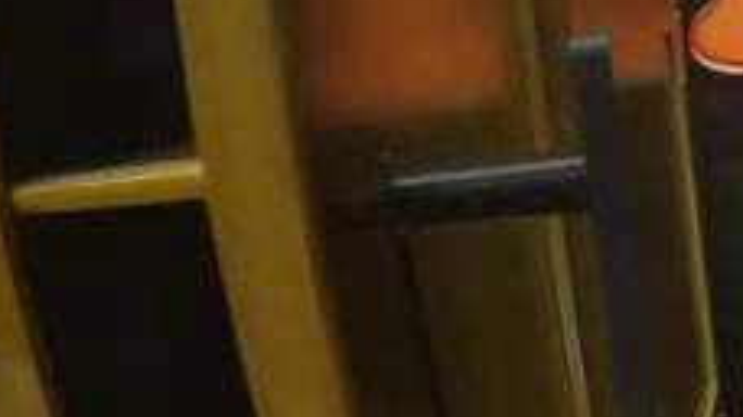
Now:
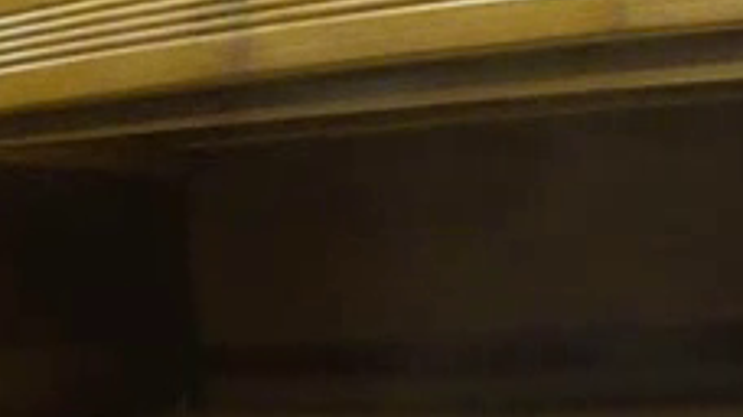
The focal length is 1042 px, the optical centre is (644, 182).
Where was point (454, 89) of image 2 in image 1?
out of view
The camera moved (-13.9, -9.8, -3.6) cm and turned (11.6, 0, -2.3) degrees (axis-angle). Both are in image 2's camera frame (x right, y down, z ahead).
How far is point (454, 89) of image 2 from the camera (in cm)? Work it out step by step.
Match in image 1: out of view, so can't triangulate
Depth by eye ≈ 45.9 cm
